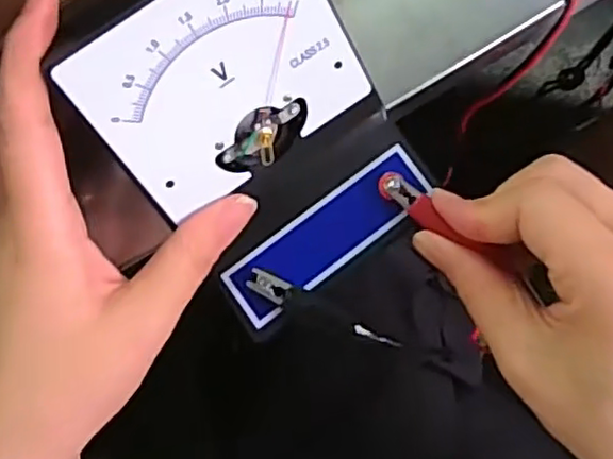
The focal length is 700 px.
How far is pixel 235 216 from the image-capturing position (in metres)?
0.267

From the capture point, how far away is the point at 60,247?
0.238 meters

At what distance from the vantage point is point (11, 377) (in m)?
0.241

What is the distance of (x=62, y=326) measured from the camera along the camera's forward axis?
240mm

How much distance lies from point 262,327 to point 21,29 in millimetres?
140

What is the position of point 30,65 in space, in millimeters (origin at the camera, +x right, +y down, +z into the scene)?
(-88, -53, 217)

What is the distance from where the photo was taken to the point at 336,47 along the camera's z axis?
0.830 ft

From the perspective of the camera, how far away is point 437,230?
0.270 meters

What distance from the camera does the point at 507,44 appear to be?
0.308 meters

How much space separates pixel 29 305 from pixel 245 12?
0.121 meters

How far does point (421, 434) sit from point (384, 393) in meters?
0.034

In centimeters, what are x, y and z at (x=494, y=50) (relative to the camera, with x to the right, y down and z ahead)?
(8.6, -8.2, 30.6)

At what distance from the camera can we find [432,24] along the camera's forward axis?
30.9 cm

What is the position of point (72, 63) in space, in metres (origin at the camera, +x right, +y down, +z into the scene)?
(-0.075, -0.054, 0.218)

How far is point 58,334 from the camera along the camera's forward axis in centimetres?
23.9
